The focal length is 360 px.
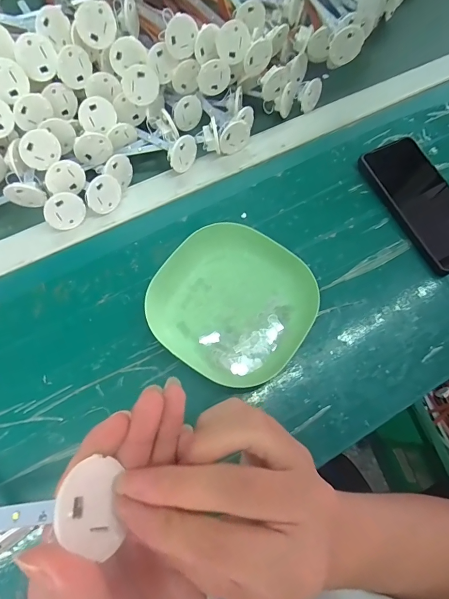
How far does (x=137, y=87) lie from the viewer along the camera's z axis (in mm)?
400

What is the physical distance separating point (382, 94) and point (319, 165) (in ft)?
0.466

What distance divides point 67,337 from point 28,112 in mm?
233

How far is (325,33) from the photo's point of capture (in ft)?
1.430

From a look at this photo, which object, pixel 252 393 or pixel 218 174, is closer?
pixel 252 393

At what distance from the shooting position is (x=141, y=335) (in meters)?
0.345

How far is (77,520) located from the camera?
0.140m

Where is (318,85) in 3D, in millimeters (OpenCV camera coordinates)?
(118, -269, 459)

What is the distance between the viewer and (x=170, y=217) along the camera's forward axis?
1.292 ft

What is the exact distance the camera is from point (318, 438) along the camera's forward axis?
32.1cm

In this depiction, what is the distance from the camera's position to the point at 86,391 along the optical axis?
32.6cm

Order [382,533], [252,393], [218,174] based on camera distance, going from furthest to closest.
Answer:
1. [218,174]
2. [252,393]
3. [382,533]

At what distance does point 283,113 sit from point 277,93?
25 mm

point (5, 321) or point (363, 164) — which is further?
point (363, 164)

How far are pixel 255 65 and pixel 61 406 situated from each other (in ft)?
1.365

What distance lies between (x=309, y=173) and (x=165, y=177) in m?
0.165

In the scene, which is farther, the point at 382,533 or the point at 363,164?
the point at 363,164

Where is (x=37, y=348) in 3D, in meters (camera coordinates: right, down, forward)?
(-0.170, 0.045, 0.337)

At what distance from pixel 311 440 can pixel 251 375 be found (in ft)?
0.257

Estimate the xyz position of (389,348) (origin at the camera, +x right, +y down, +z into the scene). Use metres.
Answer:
(0.163, 0.048, 0.354)

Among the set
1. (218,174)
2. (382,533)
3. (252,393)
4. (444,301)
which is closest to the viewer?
(382,533)

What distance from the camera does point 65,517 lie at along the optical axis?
13.6 cm

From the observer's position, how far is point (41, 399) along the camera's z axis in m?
0.322
